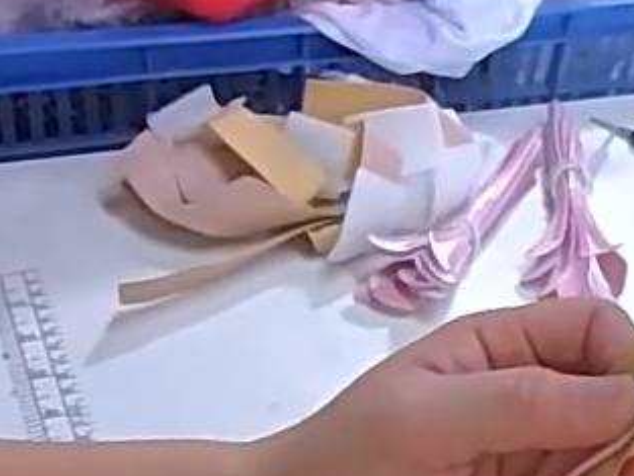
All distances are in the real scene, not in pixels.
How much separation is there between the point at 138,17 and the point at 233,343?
0.731 ft

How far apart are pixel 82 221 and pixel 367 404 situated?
358 millimetres

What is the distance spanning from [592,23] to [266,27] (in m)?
0.232

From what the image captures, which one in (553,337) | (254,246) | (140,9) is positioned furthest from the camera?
(140,9)

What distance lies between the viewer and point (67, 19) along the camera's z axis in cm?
68.4

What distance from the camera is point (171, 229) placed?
0.614m

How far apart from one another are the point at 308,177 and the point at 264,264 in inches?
2.04

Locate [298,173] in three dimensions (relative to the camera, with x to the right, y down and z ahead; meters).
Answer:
(-0.008, -0.034, 0.611)

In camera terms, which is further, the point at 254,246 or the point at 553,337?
the point at 254,246

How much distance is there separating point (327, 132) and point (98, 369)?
169mm

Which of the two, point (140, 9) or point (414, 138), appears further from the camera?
point (140, 9)

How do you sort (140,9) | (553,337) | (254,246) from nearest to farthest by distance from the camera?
(553,337) → (254,246) → (140,9)

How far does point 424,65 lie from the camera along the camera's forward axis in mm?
709

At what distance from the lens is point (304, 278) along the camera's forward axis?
60.2cm

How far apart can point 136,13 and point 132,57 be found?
2.8 cm

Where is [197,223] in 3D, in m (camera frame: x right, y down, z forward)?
(-0.059, -0.008, 0.606)

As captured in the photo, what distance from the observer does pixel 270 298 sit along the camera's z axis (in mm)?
586

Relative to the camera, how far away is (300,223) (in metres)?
0.606

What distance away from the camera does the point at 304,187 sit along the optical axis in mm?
608

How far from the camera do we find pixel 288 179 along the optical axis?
1.997ft

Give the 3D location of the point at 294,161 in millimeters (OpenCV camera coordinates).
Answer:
(-10, -41, 612)

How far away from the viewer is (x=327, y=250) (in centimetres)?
61.0
